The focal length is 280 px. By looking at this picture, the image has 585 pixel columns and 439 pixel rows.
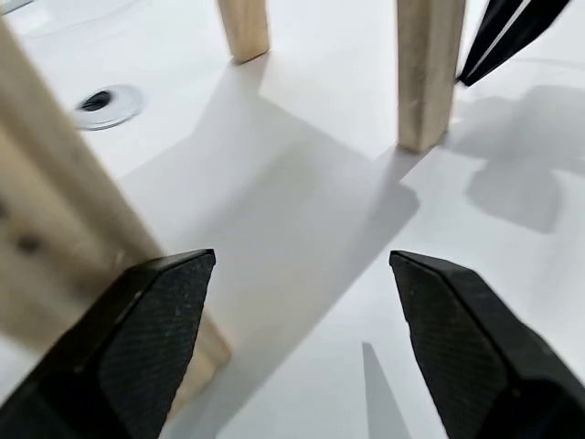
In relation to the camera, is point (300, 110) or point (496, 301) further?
point (300, 110)

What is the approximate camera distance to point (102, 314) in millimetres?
56

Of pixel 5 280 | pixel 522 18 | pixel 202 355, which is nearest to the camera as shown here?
pixel 5 280

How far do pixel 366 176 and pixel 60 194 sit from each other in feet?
0.492

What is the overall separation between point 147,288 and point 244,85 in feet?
0.754

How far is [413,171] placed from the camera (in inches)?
6.83

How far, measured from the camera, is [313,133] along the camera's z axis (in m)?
0.197

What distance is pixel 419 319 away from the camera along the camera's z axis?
3.12 inches

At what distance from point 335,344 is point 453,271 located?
68mm

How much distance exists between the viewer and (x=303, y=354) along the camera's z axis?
4.68 inches

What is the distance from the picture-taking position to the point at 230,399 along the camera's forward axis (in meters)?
0.111

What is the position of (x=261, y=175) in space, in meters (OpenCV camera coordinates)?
(-0.023, -0.041, 0.177)

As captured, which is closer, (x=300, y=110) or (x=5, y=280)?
(x=5, y=280)

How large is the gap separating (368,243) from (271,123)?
12.1 cm

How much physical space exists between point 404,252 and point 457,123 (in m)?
0.153

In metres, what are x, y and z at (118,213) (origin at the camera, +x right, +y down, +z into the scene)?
(-0.046, -0.007, 0.071)

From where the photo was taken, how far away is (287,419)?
0.345 feet

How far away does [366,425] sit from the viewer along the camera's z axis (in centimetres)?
10.3

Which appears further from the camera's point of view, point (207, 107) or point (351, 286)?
point (207, 107)

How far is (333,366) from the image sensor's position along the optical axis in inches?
4.55

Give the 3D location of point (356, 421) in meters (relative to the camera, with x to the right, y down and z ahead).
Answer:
(0.022, 0.068, 0.104)

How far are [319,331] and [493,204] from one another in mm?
121

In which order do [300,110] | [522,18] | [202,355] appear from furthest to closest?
[300,110]
[522,18]
[202,355]
